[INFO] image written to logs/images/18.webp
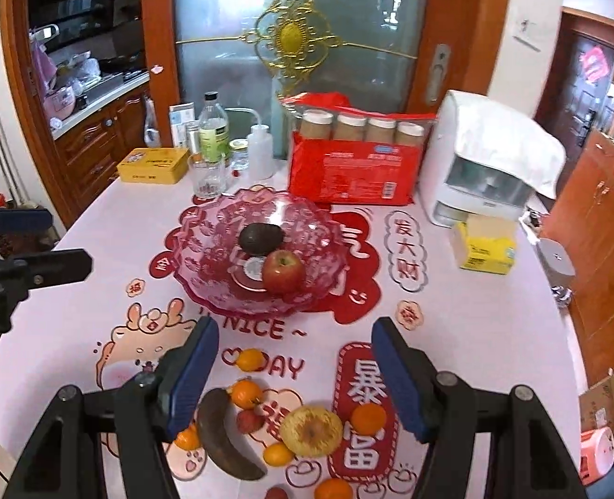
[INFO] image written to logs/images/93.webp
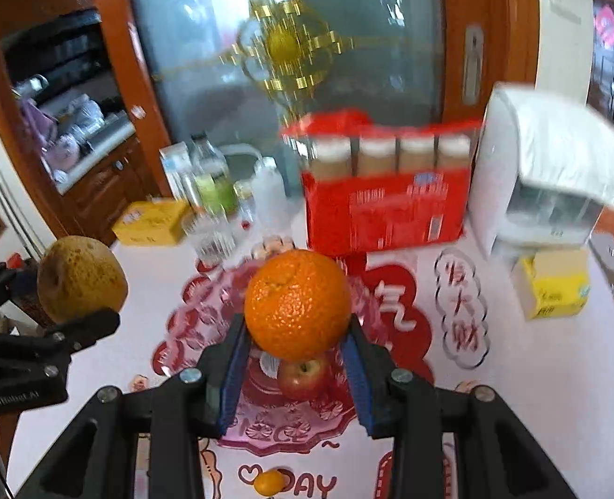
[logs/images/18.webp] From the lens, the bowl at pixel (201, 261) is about 44.3 centimetres away.
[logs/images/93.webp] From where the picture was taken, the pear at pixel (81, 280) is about 13.3 centimetres away.
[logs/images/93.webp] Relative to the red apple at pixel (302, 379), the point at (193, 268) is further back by 21.8 centimetres.
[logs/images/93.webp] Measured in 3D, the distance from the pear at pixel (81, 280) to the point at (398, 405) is 17.6 centimetres.
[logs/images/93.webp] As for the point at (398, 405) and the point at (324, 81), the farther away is the point at (324, 81).
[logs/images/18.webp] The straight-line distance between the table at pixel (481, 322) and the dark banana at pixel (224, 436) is 45.4 centimetres.
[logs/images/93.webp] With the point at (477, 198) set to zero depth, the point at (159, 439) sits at -39.9 centimetres.
